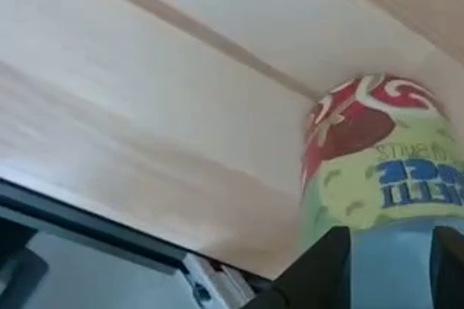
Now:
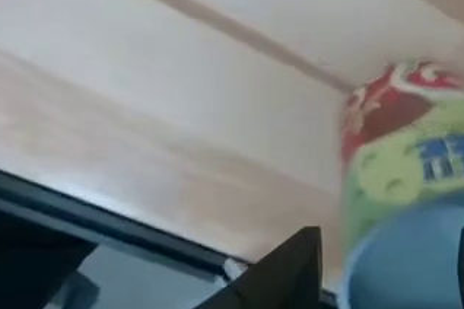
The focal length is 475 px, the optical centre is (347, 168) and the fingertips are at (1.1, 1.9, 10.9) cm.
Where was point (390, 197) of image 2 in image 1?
[350, 219]
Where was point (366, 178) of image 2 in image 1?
[329, 196]
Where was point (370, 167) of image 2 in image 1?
[333, 185]
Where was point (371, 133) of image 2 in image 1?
[335, 149]
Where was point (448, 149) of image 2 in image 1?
[407, 174]
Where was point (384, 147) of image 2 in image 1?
[347, 166]
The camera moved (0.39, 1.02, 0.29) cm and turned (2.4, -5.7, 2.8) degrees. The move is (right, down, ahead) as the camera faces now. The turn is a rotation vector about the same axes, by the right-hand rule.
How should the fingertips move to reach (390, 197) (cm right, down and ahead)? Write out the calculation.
In image 1: (350, 219)
Lens distortion: small
Corrected for the turn = (350, 219) rotated by (-2.4, 5.7, -2.8) degrees = (401, 238)
Parallax in y = 238 - 197 = 41 px
Pixels from centre = 238 - 168 = 70 px
Depth = (focal length × move down - pixels from centre × move ahead) / parallax = (475 × 1.02 - 70 × 0.29) / 41 = (484.5 - 20.3) / 41 = 464.2 / 41 = 11.3 cm
Right of the camera = (x - centre x) × depth / focal length = (390 - 347) × 11.3 / 475 = 1.0 cm
Down from the camera = (y - centre y) × depth / focal length = (197 - 168) × 11.3 / 475 = 0.7 cm
Offset = (right, down, depth) - fingertips = (1.0, 0.7, 11.3) - (1.1, 1.9, 10.9) = (-0.1, -1.2, 0.4) cm
Would closing now pinch that exact spot? maybe
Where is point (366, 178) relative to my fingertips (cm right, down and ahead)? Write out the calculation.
In image 1: (329, 196)
Lens distortion: small
Corrected for the turn = (329, 196) rotated by (-2.4, 5.7, -2.8) degrees = (378, 216)
Parallax in y = 216 - 178 = 38 px
Pixels from centre = 216 - 168 = 48 px
Depth = (focal length × move down - pixels from centre × move ahead) / parallax = (475 × 1.02 - 48 × 0.29) / 38 = (484.5 - 13.92) / 38 = 470.58 / 38 = 12.4 cm
Right of the camera = (x - centre x) × depth / focal length = (366 - 347) × 12.4 / 475 = 0.5 cm
Down from the camera = (y - centre y) × depth / focal length = (178 - 168) × 12.4 / 475 = 0.3 cm
Offset = (right, down, depth) - fingertips = (0.5, 0.3, 12.4) - (1.1, 1.9, 10.9) = (-0.6, -1.6, 1.5) cm
Would closing now pinch that exact spot? no
